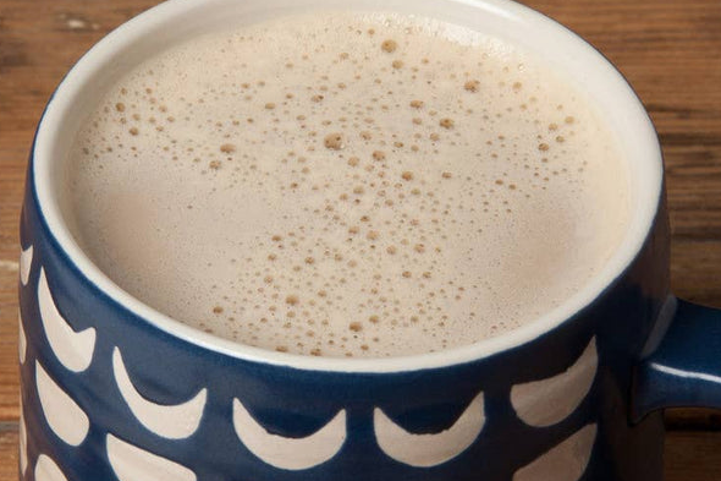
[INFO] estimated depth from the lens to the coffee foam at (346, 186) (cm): 38
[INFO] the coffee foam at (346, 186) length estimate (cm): 7
